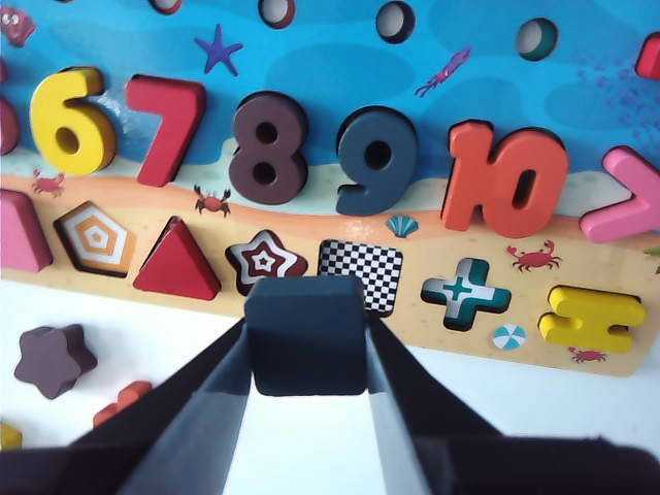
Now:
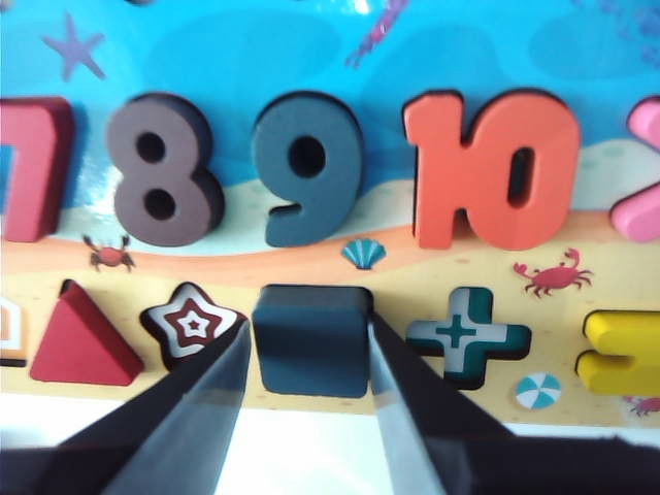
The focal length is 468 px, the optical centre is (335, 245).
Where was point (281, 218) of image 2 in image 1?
[349, 194]
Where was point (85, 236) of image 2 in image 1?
[196, 186]
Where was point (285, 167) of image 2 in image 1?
[361, 160]
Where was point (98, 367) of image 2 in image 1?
[188, 284]
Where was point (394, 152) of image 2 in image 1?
[438, 158]
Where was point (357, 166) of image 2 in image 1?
[412, 166]
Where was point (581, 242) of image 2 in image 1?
[556, 237]
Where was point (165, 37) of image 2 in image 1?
[288, 53]
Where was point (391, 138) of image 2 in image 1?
[437, 148]
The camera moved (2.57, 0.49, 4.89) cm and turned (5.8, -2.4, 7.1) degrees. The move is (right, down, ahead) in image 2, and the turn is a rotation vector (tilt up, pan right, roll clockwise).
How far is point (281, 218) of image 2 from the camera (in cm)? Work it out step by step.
Same point in image 1: (349, 194)
Lens distortion: small
Without the rotation = (349, 194) rotated by (-5.8, 2.4, -7.1) degrees = (365, 239)
Shift in x = 365 - 281 = 84 px
Pixels from centre = 365 - 335 = 30 px
Depth = (focal length × move right - pixels from centre × move ahead) / shift = (468 × 2.57 - 30 × 4.89) / 84 = (1202.76 - 146.7) / 84 = 1056.06 / 84 = 12.6 cm
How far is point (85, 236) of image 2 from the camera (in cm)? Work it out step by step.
Same point in image 1: (196, 186)
Lens distortion: small
Without the rotation = (196, 186) rotated by (-5.8, 2.4, -7.1) degrees = (215, 250)
Shift in x = 215 - 85 = 130 px
Pixels from centre = 215 - 335 = -120 px
Depth = (focal length × move right - pixels from centre × move ahead) / shift = (468 × 2.57 - (-120) × 4.89) / 130 = (1202.76 - (-586.8)) / 130 = 1789.56 / 130 = 13.8 cm
